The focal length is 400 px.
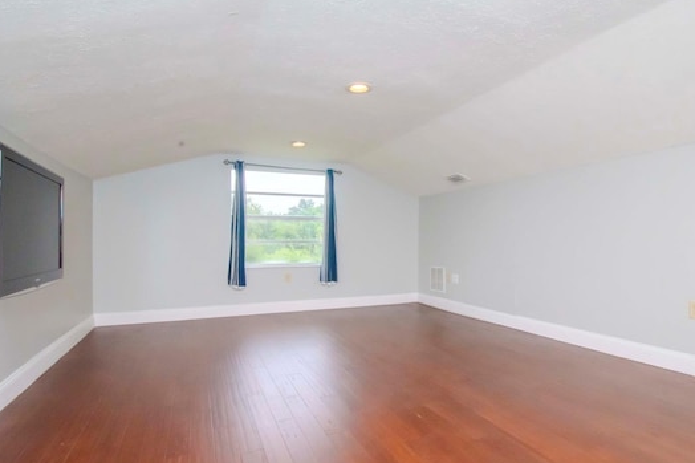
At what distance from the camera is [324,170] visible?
565 cm

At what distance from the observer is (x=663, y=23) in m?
1.83

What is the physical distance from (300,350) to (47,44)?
2.72 metres

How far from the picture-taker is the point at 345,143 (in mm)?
4414

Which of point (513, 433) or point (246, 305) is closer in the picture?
point (513, 433)

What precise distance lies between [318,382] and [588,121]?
2692 mm

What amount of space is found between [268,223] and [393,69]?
135 inches

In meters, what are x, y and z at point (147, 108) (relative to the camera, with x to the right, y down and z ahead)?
(-1.30, -0.80, 2.72)

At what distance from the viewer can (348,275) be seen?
576 cm

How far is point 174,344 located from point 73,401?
51.7 inches

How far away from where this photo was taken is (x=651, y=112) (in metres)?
2.58

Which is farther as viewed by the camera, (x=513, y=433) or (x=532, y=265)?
(x=532, y=265)

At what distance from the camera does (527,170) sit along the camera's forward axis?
406 centimetres

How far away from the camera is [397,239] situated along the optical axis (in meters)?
6.07

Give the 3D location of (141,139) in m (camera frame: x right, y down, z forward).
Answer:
(-1.71, -0.76, 3.47)

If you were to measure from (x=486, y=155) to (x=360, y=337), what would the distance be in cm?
220

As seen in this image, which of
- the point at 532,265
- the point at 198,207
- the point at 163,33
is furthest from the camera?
the point at 198,207

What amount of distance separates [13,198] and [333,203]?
12.6 feet

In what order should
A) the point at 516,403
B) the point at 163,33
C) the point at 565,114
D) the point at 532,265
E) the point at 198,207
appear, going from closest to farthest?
the point at 163,33, the point at 516,403, the point at 565,114, the point at 532,265, the point at 198,207

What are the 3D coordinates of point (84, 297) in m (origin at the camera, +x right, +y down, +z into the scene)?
(-2.72, 0.69, 4.29)

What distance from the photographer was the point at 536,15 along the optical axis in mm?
1776

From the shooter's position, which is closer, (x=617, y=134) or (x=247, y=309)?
(x=617, y=134)

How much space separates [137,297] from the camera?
4785 mm
